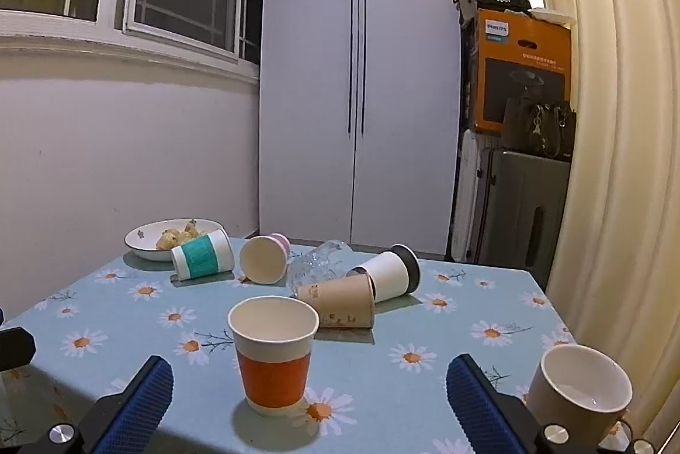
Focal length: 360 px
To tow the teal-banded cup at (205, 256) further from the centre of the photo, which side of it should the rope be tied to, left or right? left
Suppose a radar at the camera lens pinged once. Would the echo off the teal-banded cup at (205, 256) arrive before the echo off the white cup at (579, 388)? no
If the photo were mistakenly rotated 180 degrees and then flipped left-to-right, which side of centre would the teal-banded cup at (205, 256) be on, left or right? left
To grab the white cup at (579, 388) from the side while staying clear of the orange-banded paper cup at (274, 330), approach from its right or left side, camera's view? right
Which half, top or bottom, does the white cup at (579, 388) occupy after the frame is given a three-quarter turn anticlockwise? bottom
